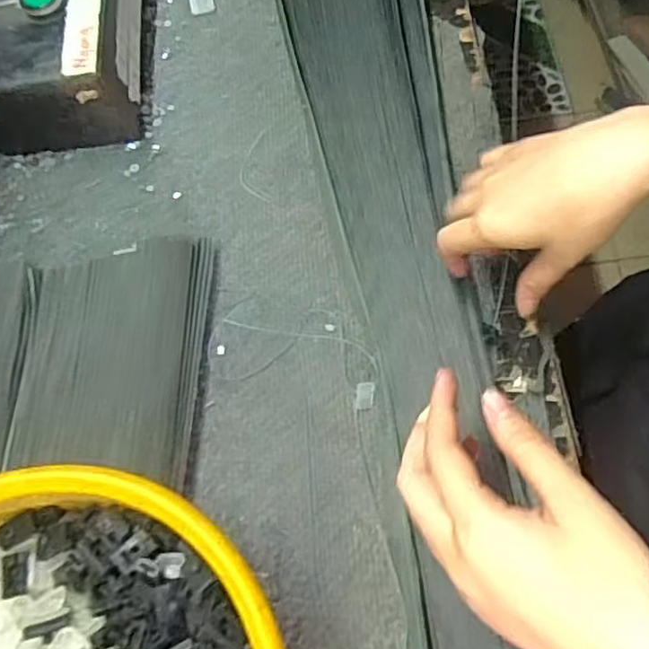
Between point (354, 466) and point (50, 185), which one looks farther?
point (50, 185)

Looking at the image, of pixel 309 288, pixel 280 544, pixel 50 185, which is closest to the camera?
pixel 280 544

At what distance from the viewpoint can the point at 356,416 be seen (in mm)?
436

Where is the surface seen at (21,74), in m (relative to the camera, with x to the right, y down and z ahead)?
(-0.215, -0.179, 0.470)

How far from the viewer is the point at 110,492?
0.343 m

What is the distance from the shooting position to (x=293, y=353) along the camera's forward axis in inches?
17.98

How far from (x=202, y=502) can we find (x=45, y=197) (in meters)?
0.264

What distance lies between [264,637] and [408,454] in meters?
0.098

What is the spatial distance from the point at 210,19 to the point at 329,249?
26.7 cm

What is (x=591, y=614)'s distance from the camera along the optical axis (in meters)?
0.266

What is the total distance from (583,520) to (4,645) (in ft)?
0.931

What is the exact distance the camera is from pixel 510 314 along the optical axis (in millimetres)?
450

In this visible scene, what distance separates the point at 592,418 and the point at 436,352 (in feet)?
0.412

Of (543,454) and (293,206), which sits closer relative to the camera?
(543,454)

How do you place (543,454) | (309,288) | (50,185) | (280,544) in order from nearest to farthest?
(543,454) < (280,544) < (309,288) < (50,185)

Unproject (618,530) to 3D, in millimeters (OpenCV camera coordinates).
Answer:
(117, 81, 270)

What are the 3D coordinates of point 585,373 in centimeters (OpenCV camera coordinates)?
(19.6, 3.6, 49.2)

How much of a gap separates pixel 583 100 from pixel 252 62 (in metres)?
1.513

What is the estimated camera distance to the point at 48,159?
0.537 m

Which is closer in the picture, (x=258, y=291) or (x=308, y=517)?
(x=308, y=517)

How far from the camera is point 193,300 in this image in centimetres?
47.4

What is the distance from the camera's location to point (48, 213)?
1.694 ft

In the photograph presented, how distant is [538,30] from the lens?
5.873 ft
